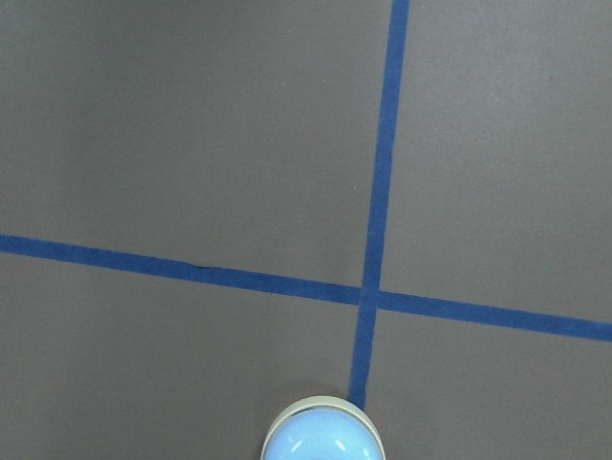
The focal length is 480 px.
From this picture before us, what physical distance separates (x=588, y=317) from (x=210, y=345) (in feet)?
0.675

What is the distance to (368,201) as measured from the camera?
0.871ft

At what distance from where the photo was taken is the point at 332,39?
275mm

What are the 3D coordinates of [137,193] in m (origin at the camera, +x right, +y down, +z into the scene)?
(-0.096, -0.021, 0.270)

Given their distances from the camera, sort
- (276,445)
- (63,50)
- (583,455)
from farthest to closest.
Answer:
(63,50), (583,455), (276,445)

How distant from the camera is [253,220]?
0.267 m

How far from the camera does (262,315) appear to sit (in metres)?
0.262

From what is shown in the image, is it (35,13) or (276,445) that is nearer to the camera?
(276,445)

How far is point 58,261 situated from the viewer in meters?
0.268

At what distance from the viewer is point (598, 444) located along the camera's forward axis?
0.250 metres

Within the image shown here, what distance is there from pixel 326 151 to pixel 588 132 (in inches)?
5.79

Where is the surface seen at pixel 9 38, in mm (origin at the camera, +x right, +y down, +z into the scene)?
(-176, -114, 281)

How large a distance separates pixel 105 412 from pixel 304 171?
0.172 m

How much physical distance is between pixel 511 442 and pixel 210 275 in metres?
0.184

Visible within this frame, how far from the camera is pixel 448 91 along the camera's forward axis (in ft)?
0.886

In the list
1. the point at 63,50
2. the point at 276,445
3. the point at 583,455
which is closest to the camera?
the point at 276,445

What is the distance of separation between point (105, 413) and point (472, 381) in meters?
0.200

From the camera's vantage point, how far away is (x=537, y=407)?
9.95 inches

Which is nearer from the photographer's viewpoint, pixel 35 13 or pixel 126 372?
pixel 126 372

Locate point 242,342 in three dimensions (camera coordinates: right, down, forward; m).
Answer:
(-0.035, 0.062, 0.261)

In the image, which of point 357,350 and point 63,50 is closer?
point 357,350

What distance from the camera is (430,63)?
10.70 inches

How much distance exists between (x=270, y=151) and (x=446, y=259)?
115 millimetres
